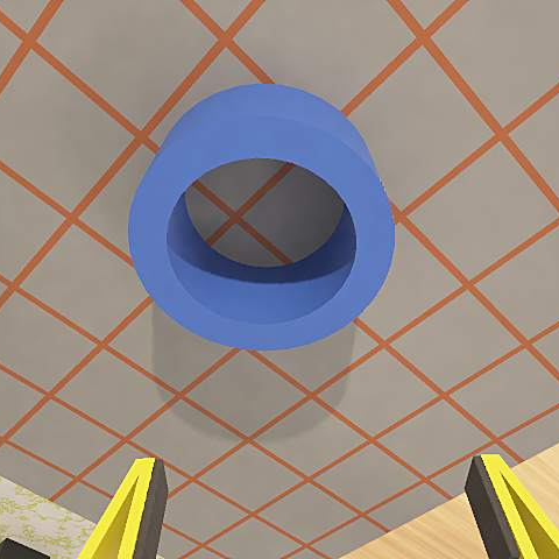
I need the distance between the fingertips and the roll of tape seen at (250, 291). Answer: 144 mm
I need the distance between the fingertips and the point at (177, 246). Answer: 138 mm
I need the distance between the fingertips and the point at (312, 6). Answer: 176 mm
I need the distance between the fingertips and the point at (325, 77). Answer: 166 mm
